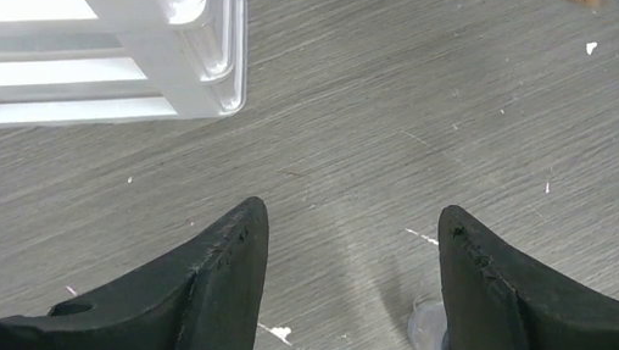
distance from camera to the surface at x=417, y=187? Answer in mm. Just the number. 328
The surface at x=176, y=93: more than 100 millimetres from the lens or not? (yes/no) yes
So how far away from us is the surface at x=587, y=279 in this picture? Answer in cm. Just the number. 32.2
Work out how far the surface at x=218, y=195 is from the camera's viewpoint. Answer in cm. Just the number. 32.5
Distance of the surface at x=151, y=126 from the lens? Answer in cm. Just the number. 33.0
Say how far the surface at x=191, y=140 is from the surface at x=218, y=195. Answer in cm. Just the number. 3.8
